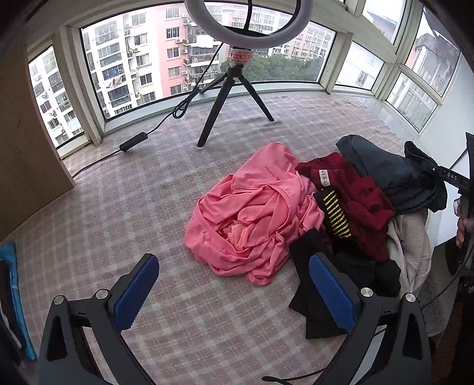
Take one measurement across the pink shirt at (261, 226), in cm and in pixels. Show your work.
Physical span ≈ 16.6 cm
Edge pixels: (221, 180), (287, 255)
Span in the image = √((287 - 221)² + (255 - 180)²) = 100 px
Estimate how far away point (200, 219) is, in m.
0.27
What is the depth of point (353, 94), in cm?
74.8
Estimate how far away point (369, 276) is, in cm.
19.9
